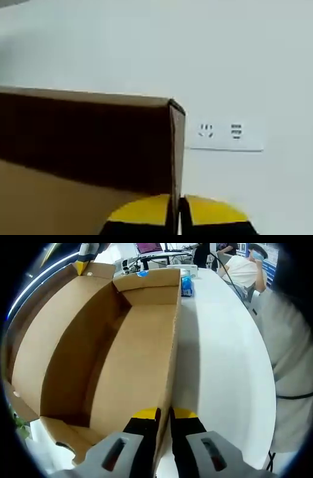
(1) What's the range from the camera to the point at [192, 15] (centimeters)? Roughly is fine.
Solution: 58
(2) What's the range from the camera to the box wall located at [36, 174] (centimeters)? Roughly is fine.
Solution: 17
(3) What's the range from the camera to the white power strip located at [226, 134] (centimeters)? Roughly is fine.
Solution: 34
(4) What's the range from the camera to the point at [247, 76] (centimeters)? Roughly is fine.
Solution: 41
